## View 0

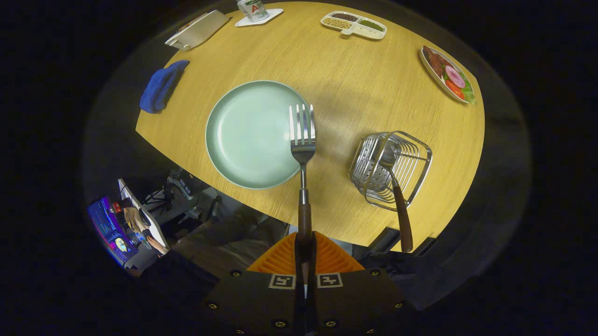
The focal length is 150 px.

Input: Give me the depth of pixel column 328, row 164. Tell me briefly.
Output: Depth: 257 millimeters.
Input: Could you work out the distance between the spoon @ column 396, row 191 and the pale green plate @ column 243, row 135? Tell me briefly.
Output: Around 266 millimeters, point to point.
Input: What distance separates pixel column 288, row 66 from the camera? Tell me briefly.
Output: Roughly 219 millimeters from the viewpoint.
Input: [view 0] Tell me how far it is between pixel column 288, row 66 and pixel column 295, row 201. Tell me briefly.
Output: Approximately 296 millimeters.
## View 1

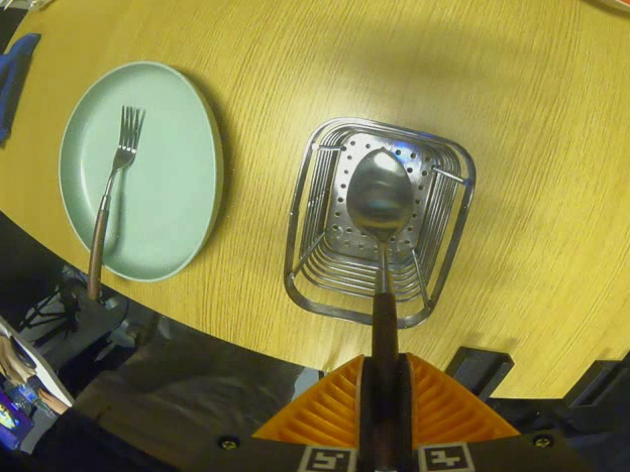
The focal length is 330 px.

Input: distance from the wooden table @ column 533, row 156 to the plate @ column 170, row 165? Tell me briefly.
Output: It comes to 290 millimeters.
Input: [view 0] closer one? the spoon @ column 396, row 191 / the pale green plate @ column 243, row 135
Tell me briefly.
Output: The spoon, I think.
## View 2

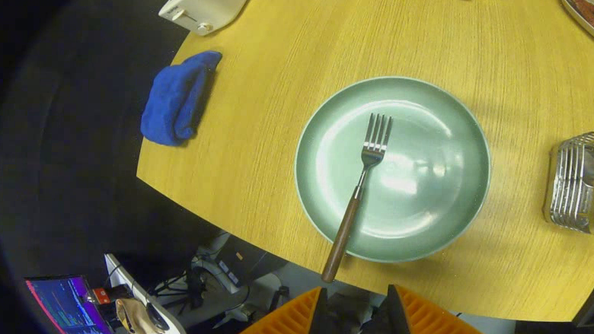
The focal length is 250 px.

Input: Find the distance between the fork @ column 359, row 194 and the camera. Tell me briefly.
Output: Around 248 millimeters.
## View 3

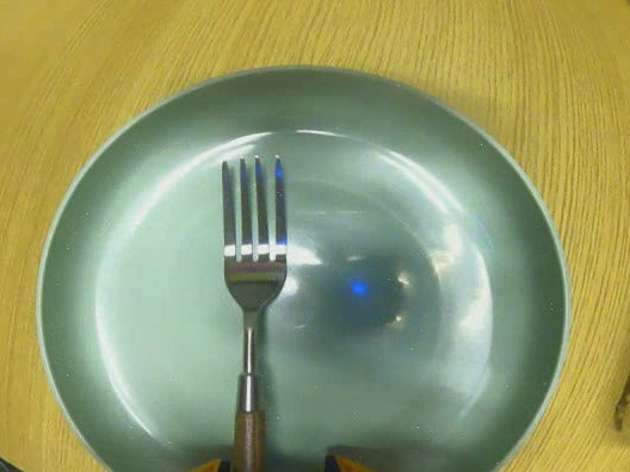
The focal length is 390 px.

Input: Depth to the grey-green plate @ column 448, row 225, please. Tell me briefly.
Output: Somewhere near 152 millimeters.
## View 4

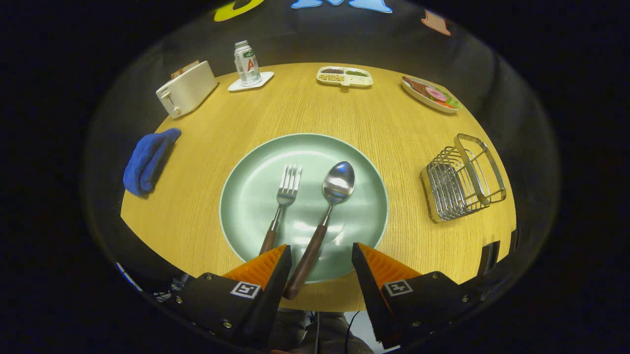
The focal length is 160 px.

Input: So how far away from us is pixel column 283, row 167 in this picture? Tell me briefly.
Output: It's about 216 millimeters away.
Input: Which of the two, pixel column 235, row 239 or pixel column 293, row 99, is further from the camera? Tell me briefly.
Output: Pixel column 293, row 99, by depth.
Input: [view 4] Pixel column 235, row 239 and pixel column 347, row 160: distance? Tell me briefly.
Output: Looks like 181 millimeters.
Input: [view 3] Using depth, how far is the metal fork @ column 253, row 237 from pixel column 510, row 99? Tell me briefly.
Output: It's about 152 millimeters.
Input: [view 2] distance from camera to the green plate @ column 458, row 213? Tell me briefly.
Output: Looks like 201 millimeters.
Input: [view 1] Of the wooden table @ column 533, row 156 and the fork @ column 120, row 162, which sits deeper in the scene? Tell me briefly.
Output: It would be the fork.
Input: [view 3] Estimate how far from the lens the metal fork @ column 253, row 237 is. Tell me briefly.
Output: It's about 152 millimeters away.
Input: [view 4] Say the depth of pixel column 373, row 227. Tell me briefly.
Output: Somewhere near 171 millimeters.
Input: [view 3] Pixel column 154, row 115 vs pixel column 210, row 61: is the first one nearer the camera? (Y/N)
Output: Y
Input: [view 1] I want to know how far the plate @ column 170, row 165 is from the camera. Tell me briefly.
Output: It's about 258 millimeters away.
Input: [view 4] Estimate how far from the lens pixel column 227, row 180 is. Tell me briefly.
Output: Somewhere near 180 millimeters.
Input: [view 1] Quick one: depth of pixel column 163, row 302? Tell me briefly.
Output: 308 millimeters, roughly.
